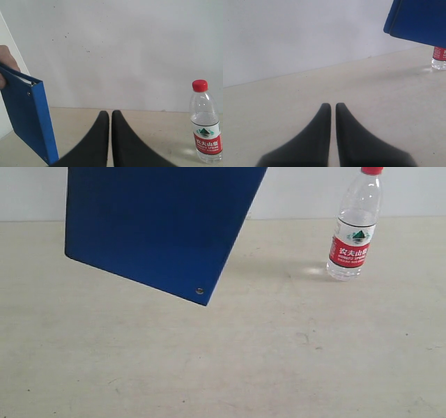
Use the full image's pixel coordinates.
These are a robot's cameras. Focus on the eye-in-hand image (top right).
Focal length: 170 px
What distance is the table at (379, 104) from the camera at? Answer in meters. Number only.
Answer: 0.470
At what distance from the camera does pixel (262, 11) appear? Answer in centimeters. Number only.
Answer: 52.2
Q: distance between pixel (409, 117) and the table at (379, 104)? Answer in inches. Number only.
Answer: 3.1
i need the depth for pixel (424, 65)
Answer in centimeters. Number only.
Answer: 65.8
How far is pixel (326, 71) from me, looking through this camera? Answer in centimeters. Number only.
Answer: 67.2
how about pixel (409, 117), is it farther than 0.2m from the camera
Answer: Yes
